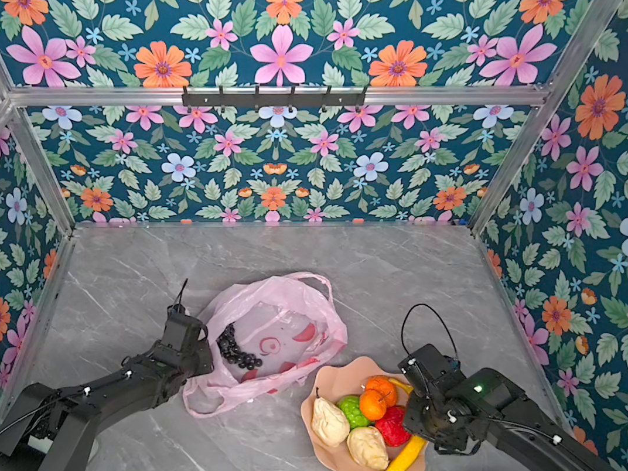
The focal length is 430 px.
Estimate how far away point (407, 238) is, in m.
1.203
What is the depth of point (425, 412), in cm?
68.8
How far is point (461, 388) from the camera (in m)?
0.568
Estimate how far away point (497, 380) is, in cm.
56.7
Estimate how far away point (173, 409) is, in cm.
90.1
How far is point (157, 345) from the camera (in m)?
0.734
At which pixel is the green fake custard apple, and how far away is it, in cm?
(350, 403), 83.8 cm
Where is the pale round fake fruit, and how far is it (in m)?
(330, 422), 0.796 m
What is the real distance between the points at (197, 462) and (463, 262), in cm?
84.5
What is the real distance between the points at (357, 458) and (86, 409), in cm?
52.7
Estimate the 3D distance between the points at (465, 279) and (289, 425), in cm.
60.8
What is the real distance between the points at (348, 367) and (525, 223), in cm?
59.8
